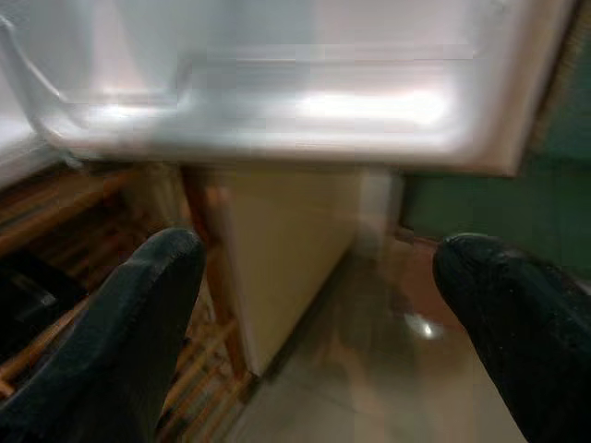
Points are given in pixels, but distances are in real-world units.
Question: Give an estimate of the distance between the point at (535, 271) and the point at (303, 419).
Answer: 33.3 inches

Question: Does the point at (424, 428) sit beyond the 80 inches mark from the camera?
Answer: no

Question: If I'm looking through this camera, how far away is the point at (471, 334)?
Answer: 3.5 inches

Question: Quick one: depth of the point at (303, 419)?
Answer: 31.6 inches

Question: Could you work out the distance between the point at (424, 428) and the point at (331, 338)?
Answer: 10.5 inches

